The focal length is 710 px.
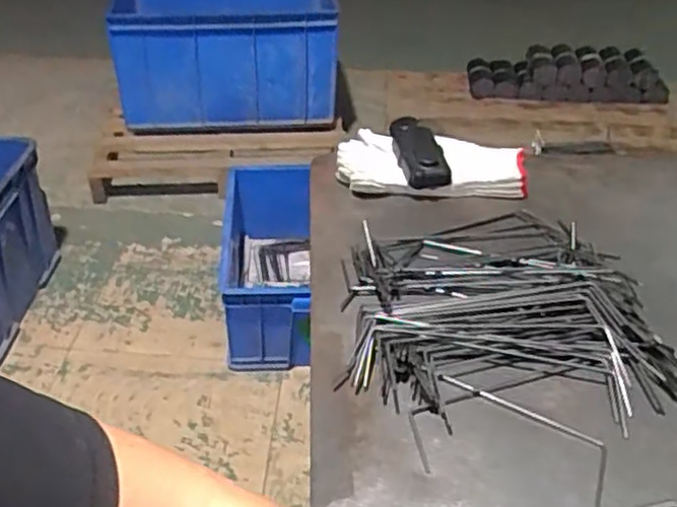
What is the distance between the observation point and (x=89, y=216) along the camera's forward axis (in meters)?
2.126

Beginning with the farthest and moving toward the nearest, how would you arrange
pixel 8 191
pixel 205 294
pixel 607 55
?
pixel 607 55 > pixel 8 191 > pixel 205 294

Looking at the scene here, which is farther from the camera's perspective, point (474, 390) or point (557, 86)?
point (557, 86)

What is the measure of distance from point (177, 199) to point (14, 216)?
454 millimetres

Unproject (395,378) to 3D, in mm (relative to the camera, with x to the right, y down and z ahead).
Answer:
(46, 102, 578)

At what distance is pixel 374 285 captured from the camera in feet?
2.197

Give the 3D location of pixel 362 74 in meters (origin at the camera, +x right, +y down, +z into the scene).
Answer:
(0.098, -0.728, 2.879)

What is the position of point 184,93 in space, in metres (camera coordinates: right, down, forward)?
(-0.506, -0.524, 2.299)

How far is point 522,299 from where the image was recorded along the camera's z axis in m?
0.645

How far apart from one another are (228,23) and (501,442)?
167.5 centimetres

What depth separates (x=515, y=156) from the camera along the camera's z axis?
83.8 centimetres

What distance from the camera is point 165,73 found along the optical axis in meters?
2.187

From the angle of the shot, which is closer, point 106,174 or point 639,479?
point 639,479

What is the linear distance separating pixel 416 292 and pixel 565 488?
0.226 meters

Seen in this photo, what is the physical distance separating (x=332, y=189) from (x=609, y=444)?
17.25 inches

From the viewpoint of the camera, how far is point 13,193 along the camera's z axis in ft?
6.518

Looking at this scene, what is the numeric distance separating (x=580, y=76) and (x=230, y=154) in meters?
1.141

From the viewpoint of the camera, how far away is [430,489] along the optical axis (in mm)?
500

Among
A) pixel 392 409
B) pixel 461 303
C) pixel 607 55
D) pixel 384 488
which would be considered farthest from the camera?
pixel 607 55

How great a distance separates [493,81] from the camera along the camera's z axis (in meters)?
2.496

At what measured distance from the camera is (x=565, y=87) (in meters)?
2.387

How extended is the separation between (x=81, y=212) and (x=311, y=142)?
2.434ft

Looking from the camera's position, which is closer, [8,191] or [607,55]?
[8,191]
